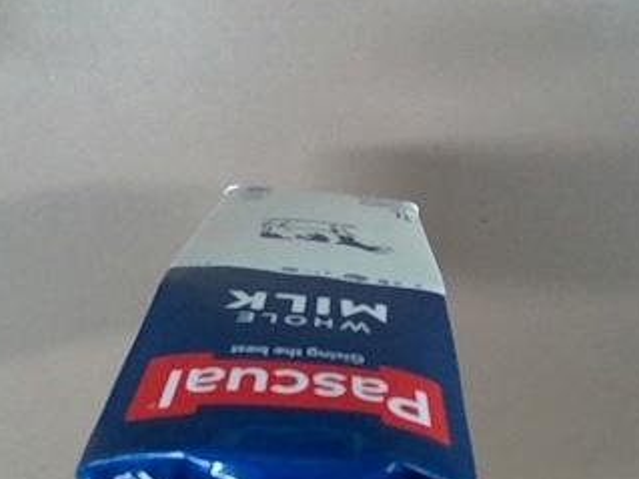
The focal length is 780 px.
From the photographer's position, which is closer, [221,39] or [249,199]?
[249,199]

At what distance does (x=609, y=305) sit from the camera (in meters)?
0.474

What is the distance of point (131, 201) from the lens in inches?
18.05

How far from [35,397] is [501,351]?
29.7 centimetres

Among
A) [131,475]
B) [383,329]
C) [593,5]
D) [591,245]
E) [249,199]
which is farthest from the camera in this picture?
[591,245]

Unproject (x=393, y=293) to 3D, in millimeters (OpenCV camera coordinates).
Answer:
(17, 12, 176)

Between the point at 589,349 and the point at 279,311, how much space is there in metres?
0.369

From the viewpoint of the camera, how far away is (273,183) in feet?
1.488

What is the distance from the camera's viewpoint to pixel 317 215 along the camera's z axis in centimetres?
21.3

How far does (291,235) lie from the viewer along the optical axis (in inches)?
7.90

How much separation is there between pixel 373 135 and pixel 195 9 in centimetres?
12.1

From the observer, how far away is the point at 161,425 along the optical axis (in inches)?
5.09

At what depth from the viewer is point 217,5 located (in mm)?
426

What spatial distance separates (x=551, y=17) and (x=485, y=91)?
53 millimetres

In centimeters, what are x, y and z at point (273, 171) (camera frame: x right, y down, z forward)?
(-2.6, -3.9, 45.2)

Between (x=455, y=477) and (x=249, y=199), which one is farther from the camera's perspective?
(x=249, y=199)

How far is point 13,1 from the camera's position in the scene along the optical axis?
42.7 centimetres
